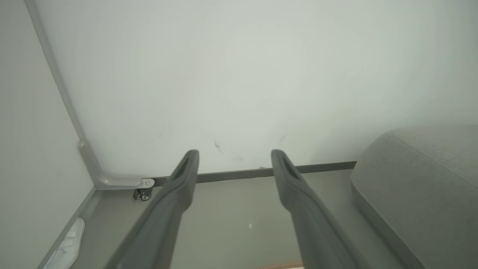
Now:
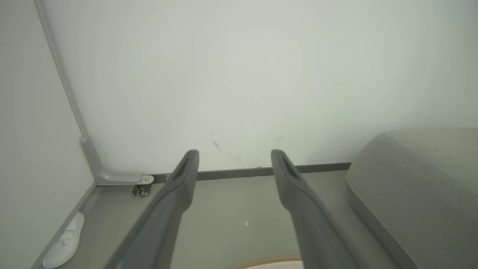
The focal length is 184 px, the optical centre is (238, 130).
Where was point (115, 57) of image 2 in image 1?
[110, 59]
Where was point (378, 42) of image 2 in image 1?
[381, 37]
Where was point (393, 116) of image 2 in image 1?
[397, 113]
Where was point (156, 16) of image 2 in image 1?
[151, 16]
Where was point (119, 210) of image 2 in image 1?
[119, 215]
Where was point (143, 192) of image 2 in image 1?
[144, 196]
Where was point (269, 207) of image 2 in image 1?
[272, 209]
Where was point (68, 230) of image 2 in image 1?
[67, 237]
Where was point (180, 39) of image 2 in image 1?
[178, 39]
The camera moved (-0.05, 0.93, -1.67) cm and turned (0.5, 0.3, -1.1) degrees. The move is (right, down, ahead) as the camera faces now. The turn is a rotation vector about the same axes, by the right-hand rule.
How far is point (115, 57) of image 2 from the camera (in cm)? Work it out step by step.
In image 1: (110, 59)
Lens distortion: small
With the camera's turn undone = (110, 59) rotated by (-0.5, -0.3, 1.1) degrees = (110, 58)
Parallax in x = 110 - 115 = -5 px, too small to triangulate
Depth by eye ~ 53.6 cm
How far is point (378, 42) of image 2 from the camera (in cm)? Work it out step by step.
In image 1: (381, 37)
Lens distortion: too large to triangulate
Depth by eye ~ 60.9 cm
